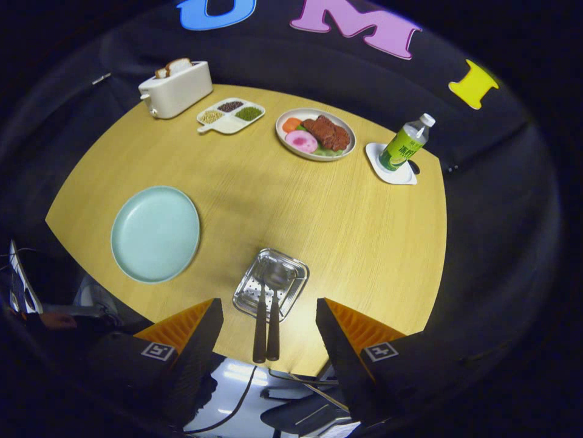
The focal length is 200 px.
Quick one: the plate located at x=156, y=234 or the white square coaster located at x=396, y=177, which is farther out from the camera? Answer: white square coaster
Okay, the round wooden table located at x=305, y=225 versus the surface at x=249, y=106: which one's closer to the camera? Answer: round wooden table located at x=305, y=225
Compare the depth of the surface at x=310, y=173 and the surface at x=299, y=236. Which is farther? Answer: surface at x=310, y=173
